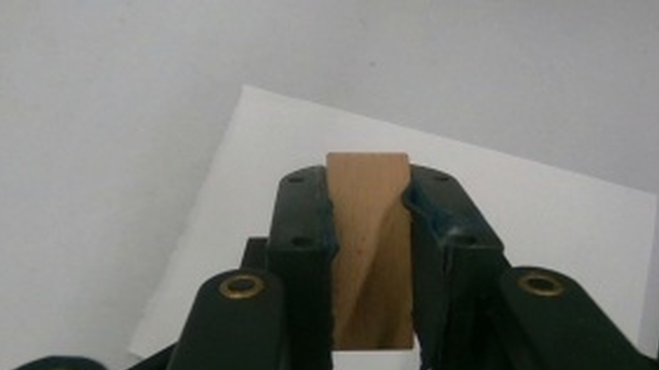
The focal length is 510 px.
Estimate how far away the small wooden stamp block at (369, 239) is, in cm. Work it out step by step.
Physical span ≈ 4.1 cm
Edges: (369, 153), (369, 350)
Span in pixels = 350 − 153 = 197 px
Depth = focal length × physical span / span in pixels = 510 × 4.1 / 197 = 10.6 cm
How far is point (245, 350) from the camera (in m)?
0.065
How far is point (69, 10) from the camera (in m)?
0.195
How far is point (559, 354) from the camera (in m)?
0.064
